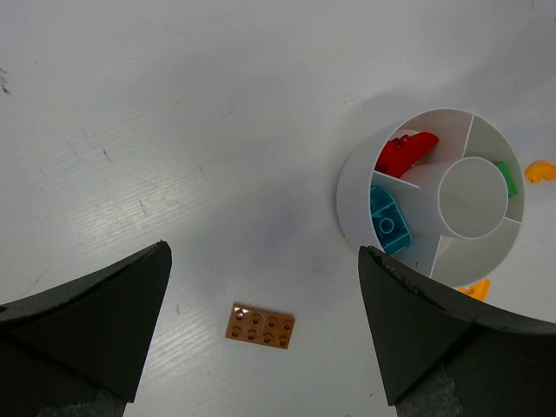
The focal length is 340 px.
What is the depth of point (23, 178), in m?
0.30
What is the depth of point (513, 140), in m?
0.40
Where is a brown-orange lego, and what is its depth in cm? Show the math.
Pixel: (252, 325)
Edge pixels: (229, 320), (291, 333)
Size in the image = √((291 - 229)² + (333 - 320)²) = 63 px
Actual size ≈ 6.4 cm
Distance from the camera = focal length × actual size / size in the image = 340 × 6.4 / 63 = 34.5 cm
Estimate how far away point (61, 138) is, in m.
0.30
